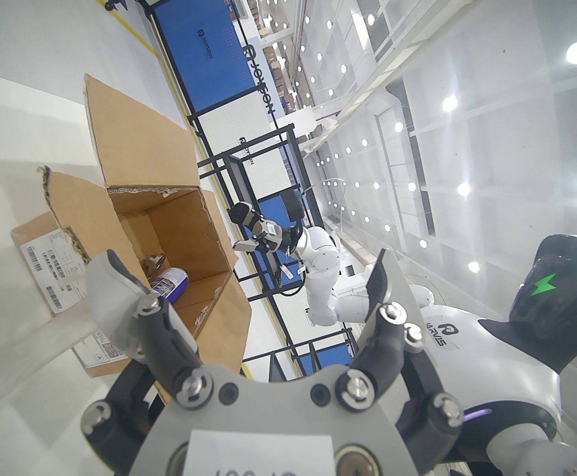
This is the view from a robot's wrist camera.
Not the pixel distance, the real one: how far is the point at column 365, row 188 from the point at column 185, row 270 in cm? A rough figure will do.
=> 647
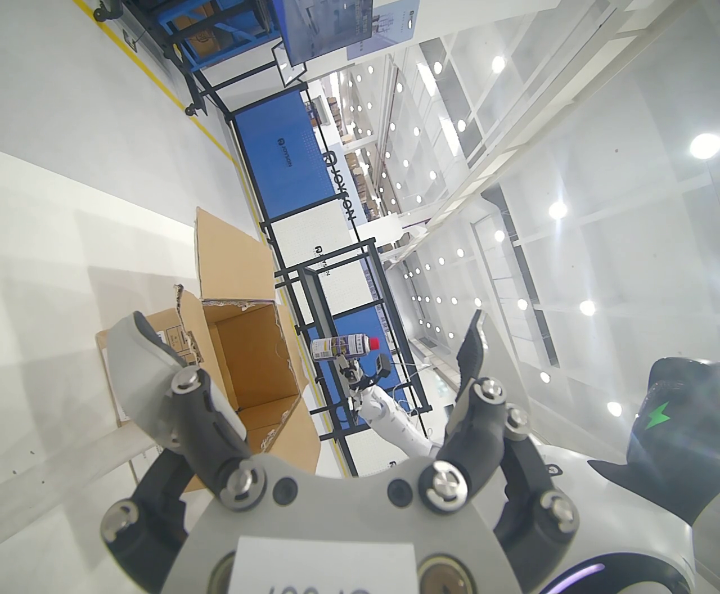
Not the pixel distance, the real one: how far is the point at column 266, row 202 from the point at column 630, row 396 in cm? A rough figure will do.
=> 589
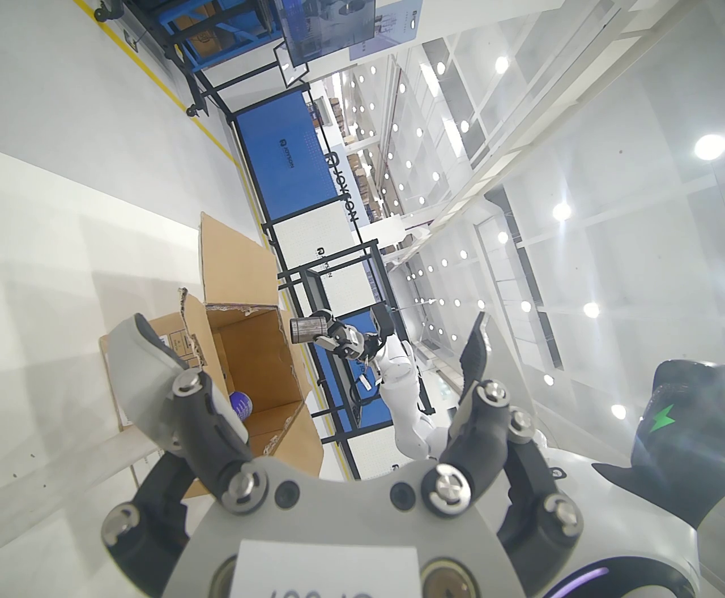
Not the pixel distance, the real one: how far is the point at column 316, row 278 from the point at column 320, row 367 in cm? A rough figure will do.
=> 216
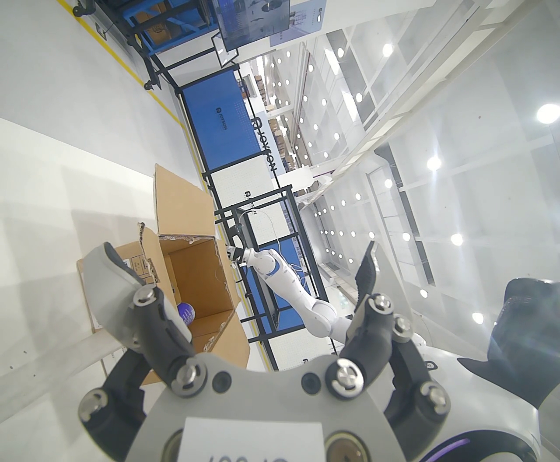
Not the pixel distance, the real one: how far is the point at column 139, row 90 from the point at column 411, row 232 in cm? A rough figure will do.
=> 569
